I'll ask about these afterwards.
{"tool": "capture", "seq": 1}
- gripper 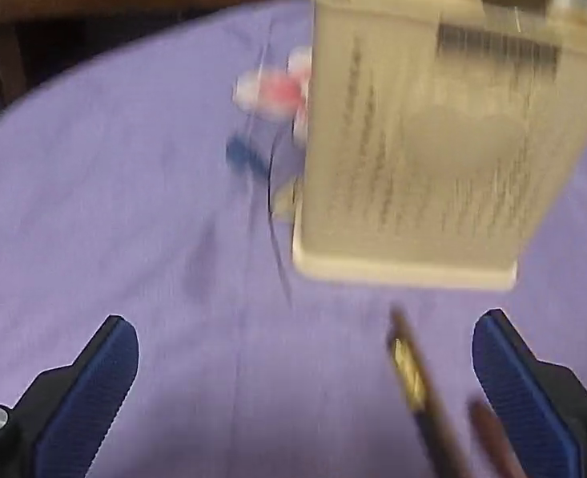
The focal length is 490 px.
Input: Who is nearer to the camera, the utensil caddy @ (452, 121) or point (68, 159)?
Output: The utensil caddy @ (452, 121).
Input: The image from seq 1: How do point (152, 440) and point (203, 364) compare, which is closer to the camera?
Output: Point (152, 440).
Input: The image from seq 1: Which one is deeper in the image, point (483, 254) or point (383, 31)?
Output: Point (483, 254).
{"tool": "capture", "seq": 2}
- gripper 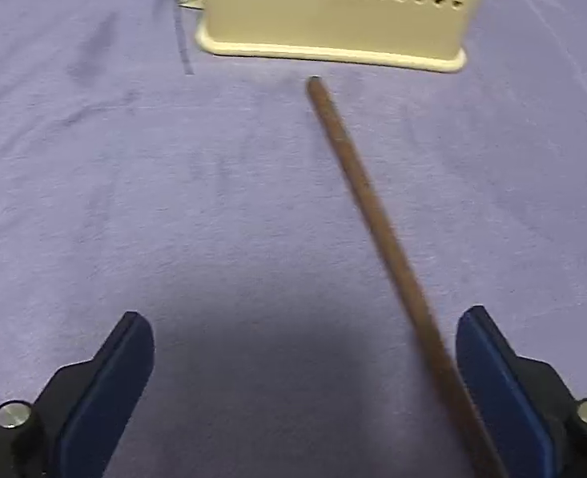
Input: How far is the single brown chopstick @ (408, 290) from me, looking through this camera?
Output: Roughly 15.3 cm.
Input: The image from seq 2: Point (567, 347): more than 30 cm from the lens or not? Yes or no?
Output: No.
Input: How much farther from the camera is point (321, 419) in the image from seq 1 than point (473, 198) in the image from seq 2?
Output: 3.0 cm.
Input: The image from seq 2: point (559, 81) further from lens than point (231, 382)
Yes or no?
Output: Yes.
